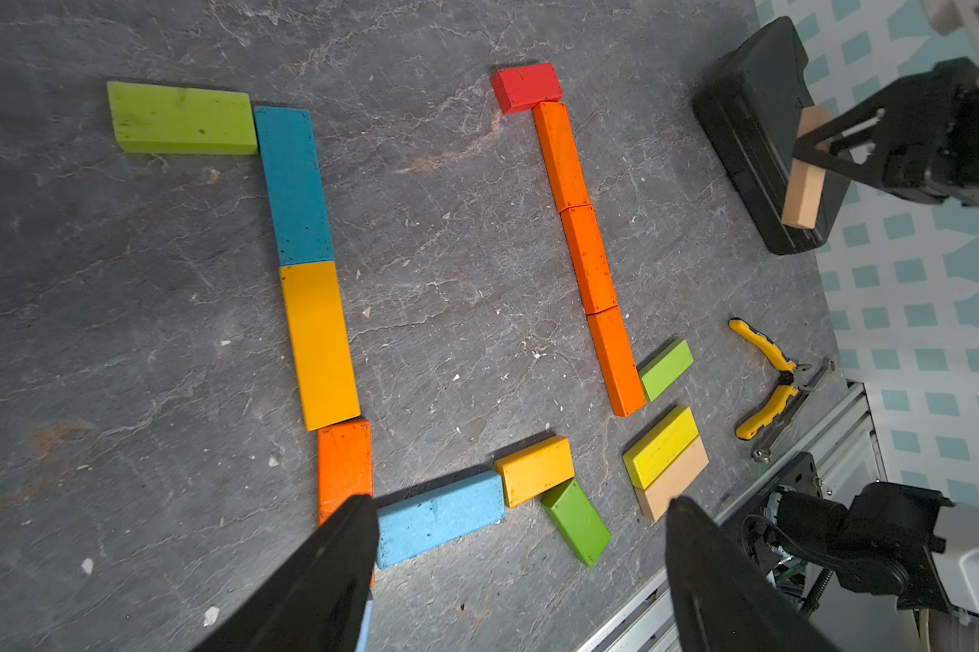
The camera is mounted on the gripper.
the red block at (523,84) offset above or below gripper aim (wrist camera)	Up 8.7 centimetres
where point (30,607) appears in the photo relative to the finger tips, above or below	Below
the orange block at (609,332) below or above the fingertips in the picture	Above
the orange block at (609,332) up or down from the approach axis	Down
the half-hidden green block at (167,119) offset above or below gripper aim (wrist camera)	Up 7.2 centimetres
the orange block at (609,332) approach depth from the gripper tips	23.5 centimetres
